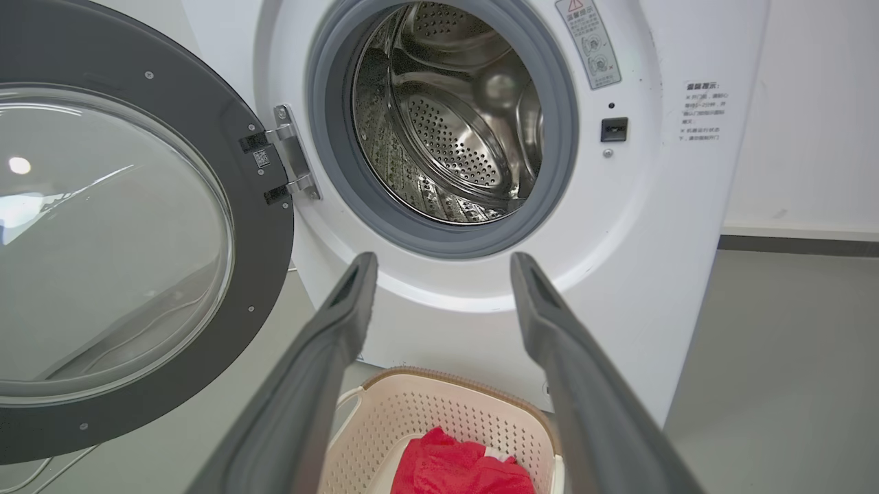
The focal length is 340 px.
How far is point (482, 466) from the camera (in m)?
0.46
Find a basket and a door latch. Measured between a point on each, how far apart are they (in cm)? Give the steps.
Basket: at (413, 400), depth: about 56.1 cm
Door latch: at (282, 136), depth: about 47.1 cm
Offset across the image: about 44.7 cm
Depth offset = 56.1 - 47.1 = 9.0 cm
Straight-line distance = sqrt(offset across the image^2 + depth offset^2) = sqrt(44.7^2 + 9.0^2) = 45.6 cm
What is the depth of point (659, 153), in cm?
30.0
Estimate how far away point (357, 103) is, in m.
0.49
